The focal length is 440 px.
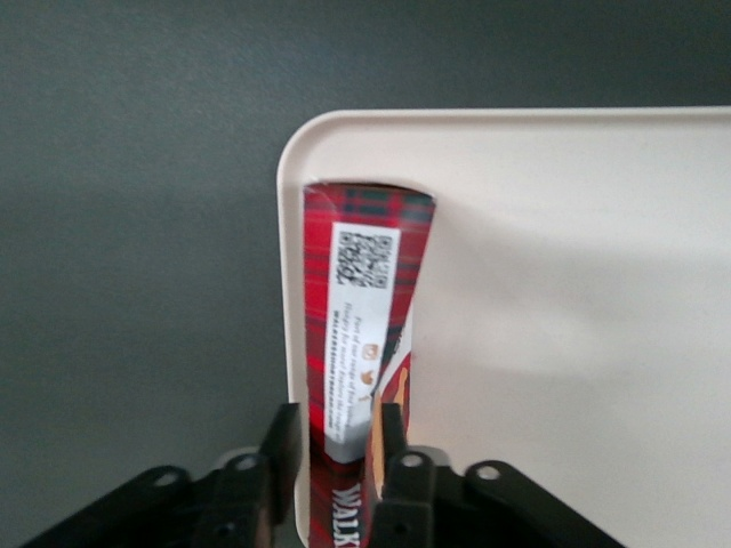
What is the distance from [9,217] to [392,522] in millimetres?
266

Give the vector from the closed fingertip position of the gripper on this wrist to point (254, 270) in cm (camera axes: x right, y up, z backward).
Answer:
(-5.0, 5.8, -7.7)

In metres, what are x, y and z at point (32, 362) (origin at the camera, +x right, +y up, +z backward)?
(-0.198, -0.049, -0.259)

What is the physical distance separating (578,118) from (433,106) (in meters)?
0.069

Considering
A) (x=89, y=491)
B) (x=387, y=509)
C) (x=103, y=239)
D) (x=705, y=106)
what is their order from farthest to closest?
(x=89, y=491) → (x=103, y=239) → (x=705, y=106) → (x=387, y=509)

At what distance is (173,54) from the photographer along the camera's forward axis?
0.218 meters

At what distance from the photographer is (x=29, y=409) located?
0.875ft

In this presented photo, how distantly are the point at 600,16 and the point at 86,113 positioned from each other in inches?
10.11

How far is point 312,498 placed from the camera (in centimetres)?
14.9

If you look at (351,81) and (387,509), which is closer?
(387,509)

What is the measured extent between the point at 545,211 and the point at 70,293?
26.2 centimetres

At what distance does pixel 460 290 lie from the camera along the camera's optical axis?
0.233m

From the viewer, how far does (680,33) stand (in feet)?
0.675

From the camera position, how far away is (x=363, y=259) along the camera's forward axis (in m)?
0.128

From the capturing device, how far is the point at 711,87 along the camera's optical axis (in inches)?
8.27

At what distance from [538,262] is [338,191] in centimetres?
13.9

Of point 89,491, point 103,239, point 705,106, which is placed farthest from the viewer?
point 89,491

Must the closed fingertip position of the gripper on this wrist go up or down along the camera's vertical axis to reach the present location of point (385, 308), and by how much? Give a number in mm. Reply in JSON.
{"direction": "up", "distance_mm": 44}

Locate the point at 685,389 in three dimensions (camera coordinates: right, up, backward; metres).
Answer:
(0.171, -0.059, -0.237)

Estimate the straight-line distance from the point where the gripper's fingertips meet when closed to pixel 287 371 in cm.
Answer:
9.6

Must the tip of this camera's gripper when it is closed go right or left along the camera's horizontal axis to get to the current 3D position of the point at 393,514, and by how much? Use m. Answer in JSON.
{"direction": "right", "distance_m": 0.017}

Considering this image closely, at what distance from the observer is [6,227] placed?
24.2 centimetres

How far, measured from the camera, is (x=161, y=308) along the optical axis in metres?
0.248

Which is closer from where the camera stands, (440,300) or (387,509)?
(387,509)

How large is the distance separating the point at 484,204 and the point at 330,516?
6.17 inches

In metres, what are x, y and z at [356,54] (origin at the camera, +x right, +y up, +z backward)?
(-0.006, 0.110, -0.214)
